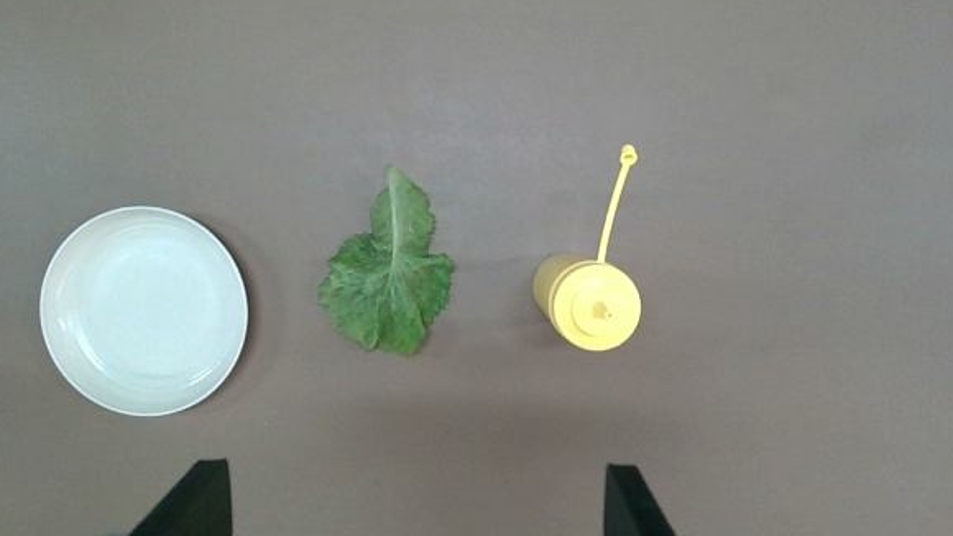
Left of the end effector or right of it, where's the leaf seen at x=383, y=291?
left

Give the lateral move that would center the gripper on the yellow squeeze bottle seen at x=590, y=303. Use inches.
3.9 inches to the right

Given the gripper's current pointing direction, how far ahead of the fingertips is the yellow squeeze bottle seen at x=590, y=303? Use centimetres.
about 27.4 centimetres

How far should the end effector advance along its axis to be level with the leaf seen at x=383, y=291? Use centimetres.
about 43.3 centimetres

